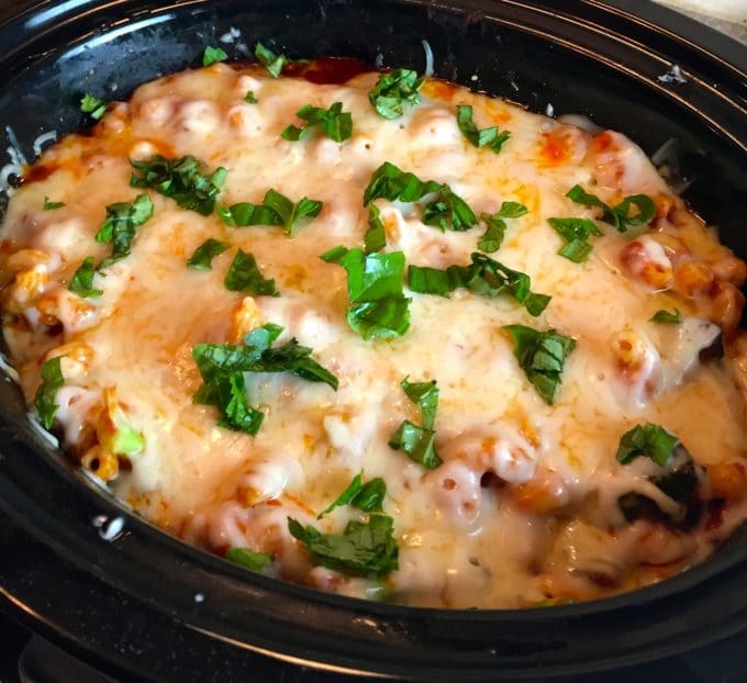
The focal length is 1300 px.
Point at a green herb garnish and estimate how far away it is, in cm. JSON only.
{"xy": [478, 281], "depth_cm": 45.1}
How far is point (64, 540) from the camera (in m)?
0.37
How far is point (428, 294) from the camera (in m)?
0.45
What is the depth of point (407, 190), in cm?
47.5
